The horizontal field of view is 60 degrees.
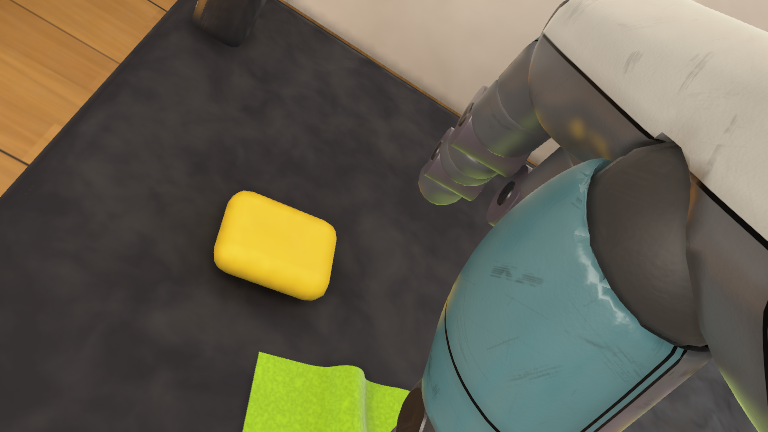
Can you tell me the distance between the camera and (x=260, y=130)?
57.8cm

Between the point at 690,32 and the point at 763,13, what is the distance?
1855 millimetres

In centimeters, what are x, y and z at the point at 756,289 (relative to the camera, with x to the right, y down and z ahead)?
(4.1, 0.8, 7.4)

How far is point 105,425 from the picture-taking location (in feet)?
1.308

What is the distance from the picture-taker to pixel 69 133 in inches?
19.31

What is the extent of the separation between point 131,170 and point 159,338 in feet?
0.435

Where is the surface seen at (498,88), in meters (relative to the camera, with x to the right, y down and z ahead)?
(0.031, -0.034, 0.180)

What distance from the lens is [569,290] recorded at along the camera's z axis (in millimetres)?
96

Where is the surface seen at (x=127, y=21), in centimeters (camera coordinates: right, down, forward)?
(-62.8, -47.7, 163.7)

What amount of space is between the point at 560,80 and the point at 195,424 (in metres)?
0.368

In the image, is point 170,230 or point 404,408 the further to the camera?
point 170,230

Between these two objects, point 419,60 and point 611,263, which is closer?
point 611,263

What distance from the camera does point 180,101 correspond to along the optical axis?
551 mm

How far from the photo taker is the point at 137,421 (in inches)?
16.09

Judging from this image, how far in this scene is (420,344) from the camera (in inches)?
21.44

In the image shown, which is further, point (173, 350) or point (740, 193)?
point (173, 350)

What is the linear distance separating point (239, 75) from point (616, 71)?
52.5cm

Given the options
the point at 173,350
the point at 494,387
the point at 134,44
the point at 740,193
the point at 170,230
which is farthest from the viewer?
the point at 134,44

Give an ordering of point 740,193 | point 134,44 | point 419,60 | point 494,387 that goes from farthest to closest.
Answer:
point 419,60, point 134,44, point 494,387, point 740,193

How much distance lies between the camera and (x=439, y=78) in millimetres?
2036

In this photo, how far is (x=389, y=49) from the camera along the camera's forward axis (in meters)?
2.005

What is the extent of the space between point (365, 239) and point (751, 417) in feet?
1.624

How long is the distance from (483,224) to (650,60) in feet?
1.823
